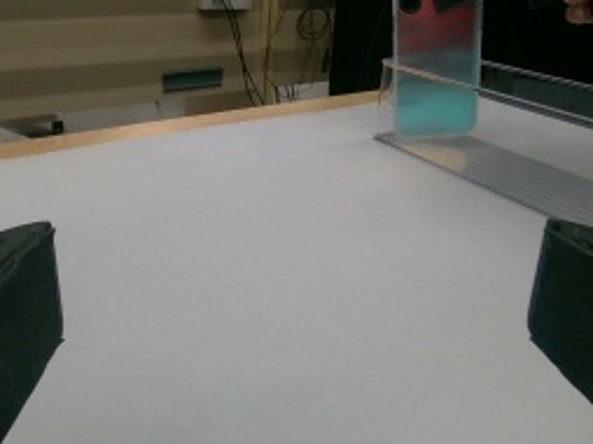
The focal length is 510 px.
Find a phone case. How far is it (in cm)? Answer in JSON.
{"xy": [435, 36], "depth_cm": 43.5}
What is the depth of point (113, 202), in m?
0.349
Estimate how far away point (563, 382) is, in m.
0.217
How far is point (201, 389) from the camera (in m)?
0.207
